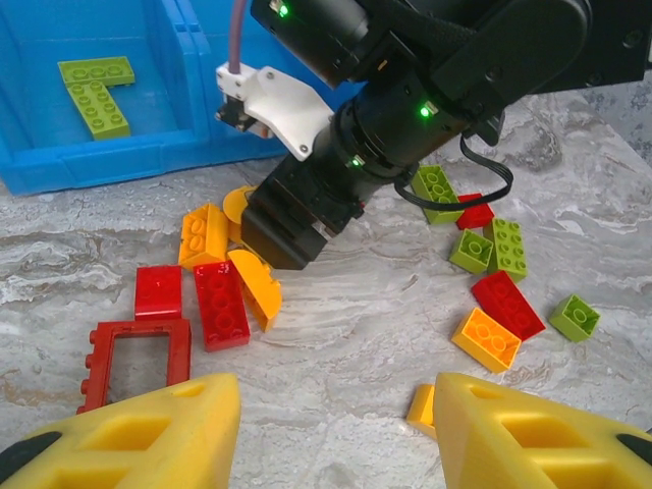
Listing the red block at (225, 325) and the lime green lego at (100, 112) by position from left to right, someone accidentally reversed the order. Which ended up first, the red block at (225, 325) or the lime green lego at (100, 112)? The red block
Reading the image line by line, starting at the top like a page of text, which of the lime green lego at (100, 112) or the red block at (225, 325) comes later? The red block
To widen the gap between the lime green lego at (100, 112) and the red block at (225, 325) by nudging only the red block at (225, 325), which side of the red block at (225, 325) do you touch, right or left, in the camera's view? Left
In a coordinate system for this image where y increases upward, would the lime green lego at (100, 112) get a lower y value than the red block at (225, 325)? No
